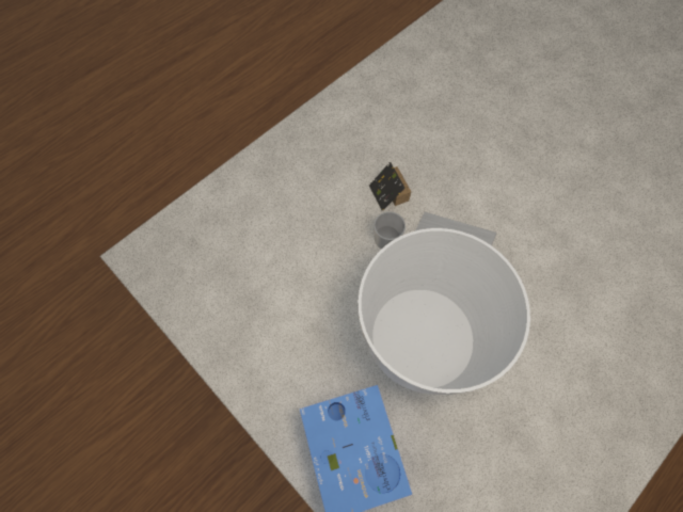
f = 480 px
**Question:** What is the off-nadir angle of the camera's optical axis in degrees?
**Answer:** 23 degrees

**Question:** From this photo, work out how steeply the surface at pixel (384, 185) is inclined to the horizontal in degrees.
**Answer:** 55 degrees

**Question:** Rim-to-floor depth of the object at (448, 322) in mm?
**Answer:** 201 mm

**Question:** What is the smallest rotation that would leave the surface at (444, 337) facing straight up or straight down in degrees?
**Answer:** 0 degrees

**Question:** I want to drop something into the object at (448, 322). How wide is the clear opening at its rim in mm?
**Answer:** 247 mm

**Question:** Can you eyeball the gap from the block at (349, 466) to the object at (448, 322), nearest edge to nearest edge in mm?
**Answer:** 22 mm

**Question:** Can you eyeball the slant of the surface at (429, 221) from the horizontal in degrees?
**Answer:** 14 degrees

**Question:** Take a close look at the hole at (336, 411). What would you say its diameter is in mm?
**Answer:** 29 mm

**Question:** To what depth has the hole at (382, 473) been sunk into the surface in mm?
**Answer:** 11 mm

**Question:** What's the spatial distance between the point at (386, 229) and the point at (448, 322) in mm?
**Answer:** 225 mm

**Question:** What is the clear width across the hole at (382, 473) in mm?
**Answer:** 55 mm

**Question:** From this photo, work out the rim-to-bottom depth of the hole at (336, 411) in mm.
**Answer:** 32 mm

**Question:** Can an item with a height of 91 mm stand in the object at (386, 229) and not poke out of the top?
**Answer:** no

